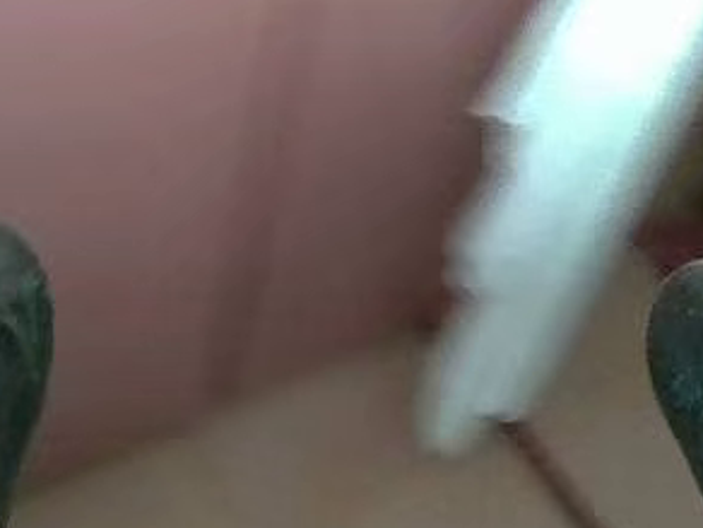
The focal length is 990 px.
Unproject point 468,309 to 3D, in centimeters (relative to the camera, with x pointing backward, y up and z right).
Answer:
(-86.4, -4.0, 10.0)

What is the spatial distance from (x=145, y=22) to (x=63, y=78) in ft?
0.171

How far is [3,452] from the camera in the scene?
0.085 m

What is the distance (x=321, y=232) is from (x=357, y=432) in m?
0.241

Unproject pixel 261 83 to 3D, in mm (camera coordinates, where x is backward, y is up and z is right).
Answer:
(-606, 112, -57)

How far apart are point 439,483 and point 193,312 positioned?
307mm

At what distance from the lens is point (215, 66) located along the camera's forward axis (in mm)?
570

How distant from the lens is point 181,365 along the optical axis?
83.5 centimetres

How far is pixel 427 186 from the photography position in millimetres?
828

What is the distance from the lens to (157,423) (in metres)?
0.886

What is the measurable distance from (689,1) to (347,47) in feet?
0.680

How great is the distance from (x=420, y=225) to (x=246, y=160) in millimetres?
244

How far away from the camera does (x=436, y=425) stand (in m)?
0.938

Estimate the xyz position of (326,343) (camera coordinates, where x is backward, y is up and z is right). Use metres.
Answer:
(-0.948, -0.076, -0.026)

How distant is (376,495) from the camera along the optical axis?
36.01 inches

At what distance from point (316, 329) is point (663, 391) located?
81.4cm

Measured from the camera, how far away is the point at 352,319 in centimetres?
93.9

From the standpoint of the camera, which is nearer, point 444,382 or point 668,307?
point 668,307

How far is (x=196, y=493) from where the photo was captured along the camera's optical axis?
0.878 meters
